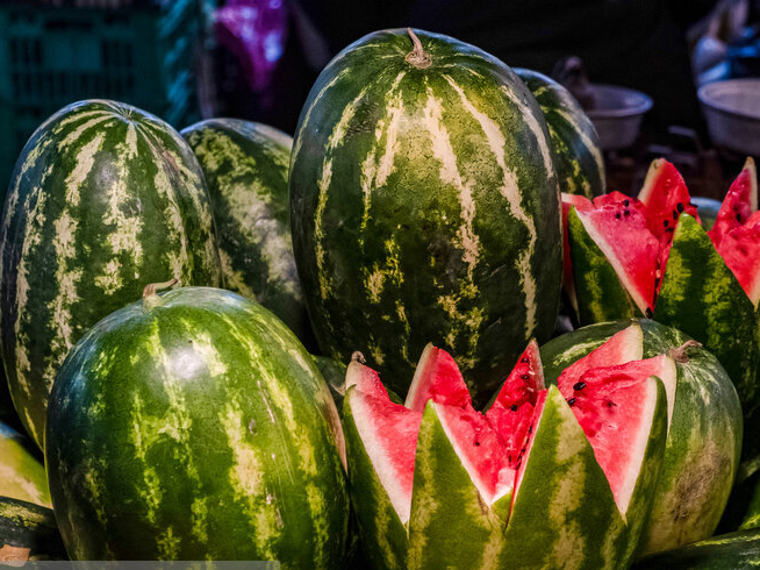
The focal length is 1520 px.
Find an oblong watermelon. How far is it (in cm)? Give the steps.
Location: (427, 207)
Edge pixels: (399, 29), (479, 396)
Apparent size = √((479 - 399)² + (396 - 29)²) = 376 px
Actual size ≈ 32.7 cm
Depth = focal length × actual size / apparent size = 1520 × 32.7 / 376 = 132.2 cm
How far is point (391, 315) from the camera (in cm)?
134.8
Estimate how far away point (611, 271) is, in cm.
141.8
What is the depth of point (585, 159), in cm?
153.0
